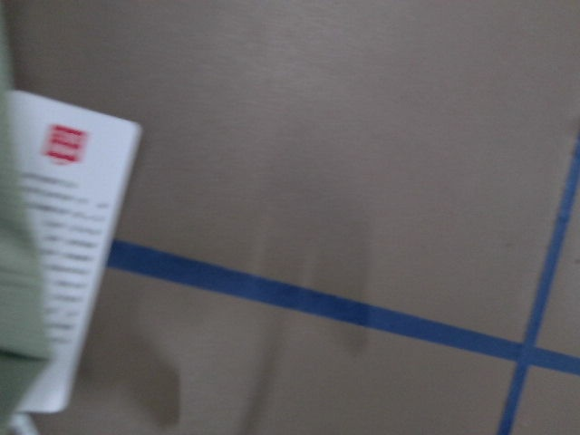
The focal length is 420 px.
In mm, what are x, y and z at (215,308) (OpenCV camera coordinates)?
(-29, 36, 161)

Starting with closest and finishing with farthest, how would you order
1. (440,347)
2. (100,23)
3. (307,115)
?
(100,23) → (307,115) → (440,347)

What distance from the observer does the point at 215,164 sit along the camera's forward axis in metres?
0.158

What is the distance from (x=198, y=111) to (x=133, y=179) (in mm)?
34

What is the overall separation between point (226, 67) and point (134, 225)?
6.8cm

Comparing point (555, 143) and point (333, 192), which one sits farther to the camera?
point (555, 143)

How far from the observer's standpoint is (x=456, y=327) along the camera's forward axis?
0.681 ft

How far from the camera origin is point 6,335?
13.3 cm

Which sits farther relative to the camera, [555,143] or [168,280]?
[555,143]

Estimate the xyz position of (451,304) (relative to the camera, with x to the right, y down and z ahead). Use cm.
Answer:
(7.9, 4.3, 20.6)

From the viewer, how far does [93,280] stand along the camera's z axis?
14.5 cm

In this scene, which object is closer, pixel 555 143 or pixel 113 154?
pixel 113 154

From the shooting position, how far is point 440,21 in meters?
0.197

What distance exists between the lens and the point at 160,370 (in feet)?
0.509

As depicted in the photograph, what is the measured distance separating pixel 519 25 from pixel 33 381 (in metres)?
0.266

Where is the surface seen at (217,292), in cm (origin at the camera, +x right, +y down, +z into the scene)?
(-2.8, 2.9, 16.1)

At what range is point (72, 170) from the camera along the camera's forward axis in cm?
14.0

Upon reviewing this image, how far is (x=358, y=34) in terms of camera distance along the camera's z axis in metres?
0.180

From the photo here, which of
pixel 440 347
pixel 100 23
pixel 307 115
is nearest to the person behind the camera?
pixel 100 23

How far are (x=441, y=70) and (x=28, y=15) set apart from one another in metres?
0.169

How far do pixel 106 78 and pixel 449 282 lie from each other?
17.3cm

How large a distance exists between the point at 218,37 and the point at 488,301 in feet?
0.589

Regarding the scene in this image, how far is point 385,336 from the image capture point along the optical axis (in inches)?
7.56
